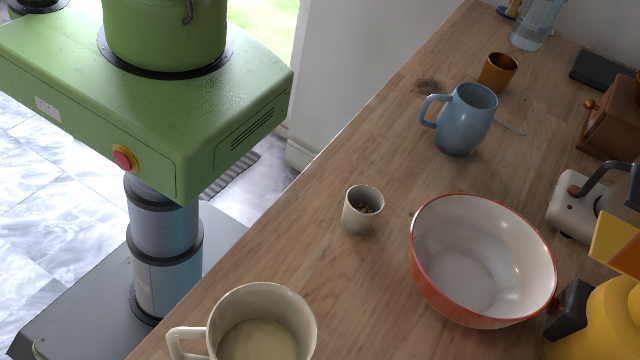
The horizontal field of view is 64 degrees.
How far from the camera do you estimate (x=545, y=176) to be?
0.83 meters

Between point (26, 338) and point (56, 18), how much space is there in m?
0.85

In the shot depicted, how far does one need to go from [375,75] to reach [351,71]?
0.08 m

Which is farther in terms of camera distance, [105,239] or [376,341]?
[105,239]

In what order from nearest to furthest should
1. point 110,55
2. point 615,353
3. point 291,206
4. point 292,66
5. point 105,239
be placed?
point 615,353
point 291,206
point 110,55
point 105,239
point 292,66

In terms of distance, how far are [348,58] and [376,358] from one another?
1.16 meters

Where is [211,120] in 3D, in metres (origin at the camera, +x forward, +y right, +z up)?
(0.688, -0.147, 0.080)

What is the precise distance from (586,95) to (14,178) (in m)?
1.74

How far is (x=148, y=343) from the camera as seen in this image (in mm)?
537

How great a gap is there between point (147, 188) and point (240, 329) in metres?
0.49

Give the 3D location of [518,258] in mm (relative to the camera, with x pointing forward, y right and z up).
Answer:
(657, 256, -101)

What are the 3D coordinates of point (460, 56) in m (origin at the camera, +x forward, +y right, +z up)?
(1.027, 0.284, 0.249)

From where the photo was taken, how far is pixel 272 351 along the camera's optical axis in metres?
0.50

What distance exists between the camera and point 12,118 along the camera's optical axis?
6.288ft

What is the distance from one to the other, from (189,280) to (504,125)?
0.75 metres

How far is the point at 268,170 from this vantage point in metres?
1.97

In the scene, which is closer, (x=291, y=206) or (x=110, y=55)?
(x=291, y=206)

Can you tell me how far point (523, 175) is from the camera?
0.82m

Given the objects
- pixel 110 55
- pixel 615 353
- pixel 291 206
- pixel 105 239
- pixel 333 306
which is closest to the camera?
pixel 615 353

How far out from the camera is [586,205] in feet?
2.44

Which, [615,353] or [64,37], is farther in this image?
[64,37]

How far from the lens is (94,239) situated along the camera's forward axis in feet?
5.37

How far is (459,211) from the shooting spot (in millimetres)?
673
